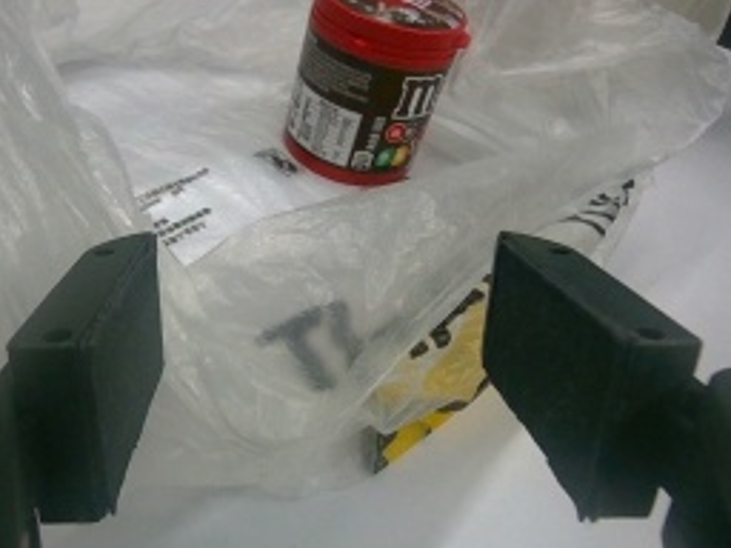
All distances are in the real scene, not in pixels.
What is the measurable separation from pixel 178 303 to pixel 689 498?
8.4 centimetres

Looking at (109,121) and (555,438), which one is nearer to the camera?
(555,438)

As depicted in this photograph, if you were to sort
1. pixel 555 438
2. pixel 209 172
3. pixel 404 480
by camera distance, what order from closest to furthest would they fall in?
pixel 555 438
pixel 404 480
pixel 209 172

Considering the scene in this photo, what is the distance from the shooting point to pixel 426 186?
0.575 feet

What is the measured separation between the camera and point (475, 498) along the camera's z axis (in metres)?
0.190

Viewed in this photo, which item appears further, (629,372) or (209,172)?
(209,172)

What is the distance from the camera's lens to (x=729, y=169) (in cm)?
42.4

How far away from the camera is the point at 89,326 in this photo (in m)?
0.069

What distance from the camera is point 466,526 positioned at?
0.596 feet

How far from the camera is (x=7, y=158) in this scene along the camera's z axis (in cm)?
9.3

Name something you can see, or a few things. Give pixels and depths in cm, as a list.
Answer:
- round red-lidded can (375, 75): 25.4 cm

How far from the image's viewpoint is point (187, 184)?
0.844 feet

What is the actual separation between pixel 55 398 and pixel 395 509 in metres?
0.132

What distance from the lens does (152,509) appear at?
15.8 cm

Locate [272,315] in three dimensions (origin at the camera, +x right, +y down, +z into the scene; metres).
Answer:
(-0.022, 0.010, 0.143)

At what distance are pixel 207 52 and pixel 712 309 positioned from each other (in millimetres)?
282

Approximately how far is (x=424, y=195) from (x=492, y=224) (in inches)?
1.04

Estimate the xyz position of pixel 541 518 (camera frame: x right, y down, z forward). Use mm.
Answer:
(52, 74, 192)
